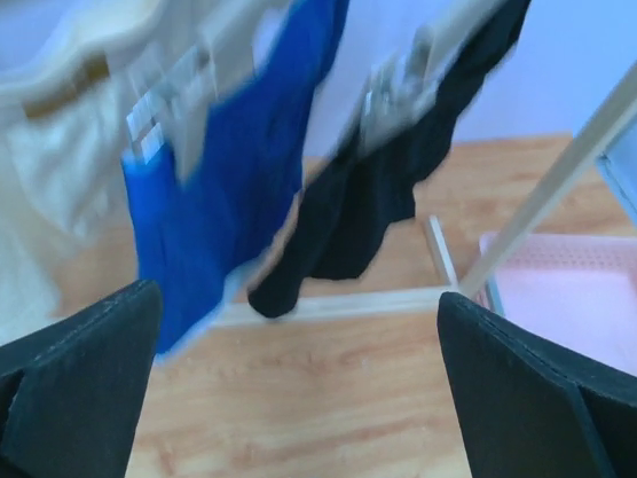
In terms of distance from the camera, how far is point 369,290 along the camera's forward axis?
69.8 centimetres

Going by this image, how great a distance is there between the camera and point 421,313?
2.268ft

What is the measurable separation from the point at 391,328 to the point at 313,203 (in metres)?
0.399

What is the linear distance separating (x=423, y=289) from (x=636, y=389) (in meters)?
0.606

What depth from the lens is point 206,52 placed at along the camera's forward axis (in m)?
0.226

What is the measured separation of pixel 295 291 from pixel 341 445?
27.6 centimetres

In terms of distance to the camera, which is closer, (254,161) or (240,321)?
(254,161)

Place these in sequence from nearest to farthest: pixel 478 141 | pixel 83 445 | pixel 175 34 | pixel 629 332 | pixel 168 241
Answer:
1. pixel 83 445
2. pixel 168 241
3. pixel 175 34
4. pixel 629 332
5. pixel 478 141

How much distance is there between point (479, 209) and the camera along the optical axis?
2.663ft

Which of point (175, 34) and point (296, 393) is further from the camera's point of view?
point (296, 393)

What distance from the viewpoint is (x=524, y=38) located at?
2.346 ft

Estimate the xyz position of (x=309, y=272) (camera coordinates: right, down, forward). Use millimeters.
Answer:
(-7, 26, 386)

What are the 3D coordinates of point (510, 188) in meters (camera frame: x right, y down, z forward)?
(0.322, -0.085, 0.845)

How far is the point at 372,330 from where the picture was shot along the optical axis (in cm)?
66.7

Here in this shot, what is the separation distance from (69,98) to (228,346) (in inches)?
16.28

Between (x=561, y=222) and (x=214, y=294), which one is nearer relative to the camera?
(x=214, y=294)

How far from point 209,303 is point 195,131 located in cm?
13.0

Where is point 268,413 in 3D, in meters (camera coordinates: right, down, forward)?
(-0.060, 0.207, 0.588)

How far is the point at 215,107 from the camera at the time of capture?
261 millimetres

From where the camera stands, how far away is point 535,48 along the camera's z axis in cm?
73.8

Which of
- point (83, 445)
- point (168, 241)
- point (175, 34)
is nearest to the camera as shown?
point (83, 445)

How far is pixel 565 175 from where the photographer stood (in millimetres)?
452

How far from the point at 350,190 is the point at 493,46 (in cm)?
13.7
